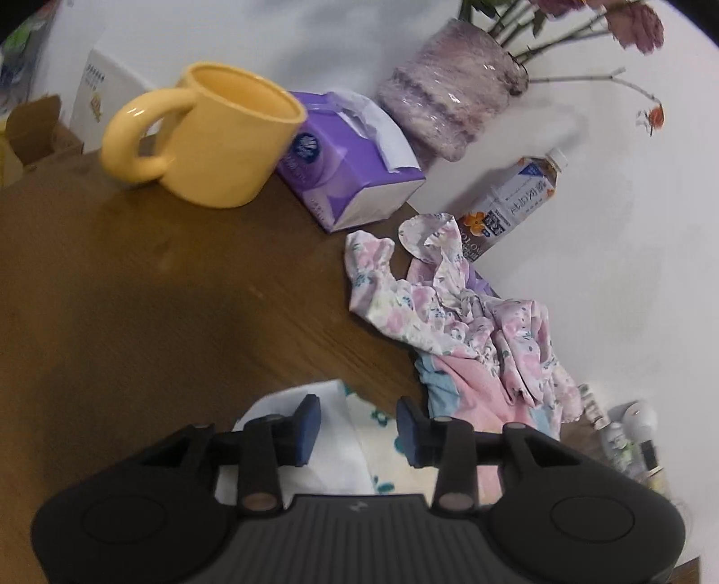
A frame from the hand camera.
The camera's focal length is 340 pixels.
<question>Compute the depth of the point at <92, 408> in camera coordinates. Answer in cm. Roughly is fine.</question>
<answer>10 cm</answer>
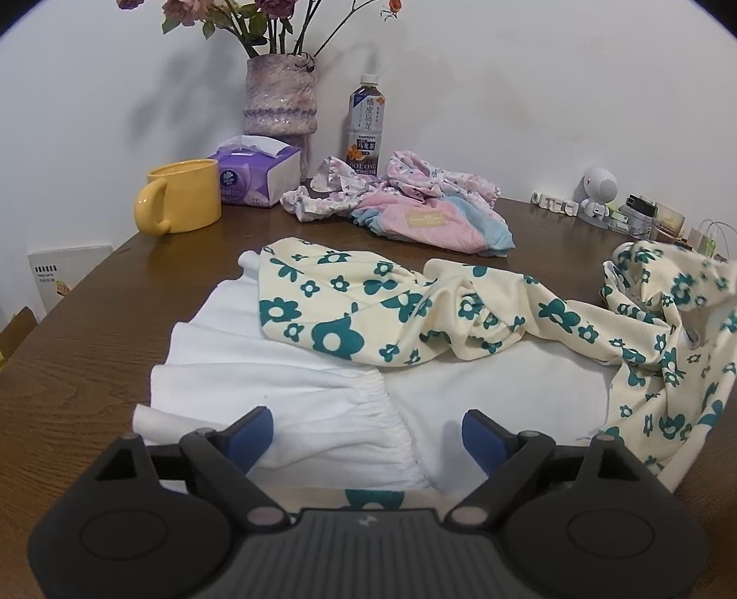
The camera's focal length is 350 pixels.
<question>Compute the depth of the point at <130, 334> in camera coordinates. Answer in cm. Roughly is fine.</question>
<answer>21 cm</answer>
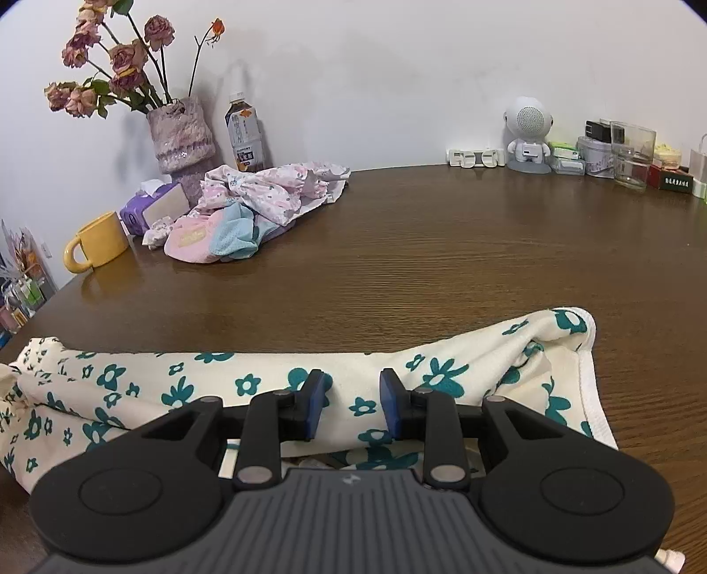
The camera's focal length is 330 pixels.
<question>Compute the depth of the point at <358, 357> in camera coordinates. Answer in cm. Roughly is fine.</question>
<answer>16 cm</answer>
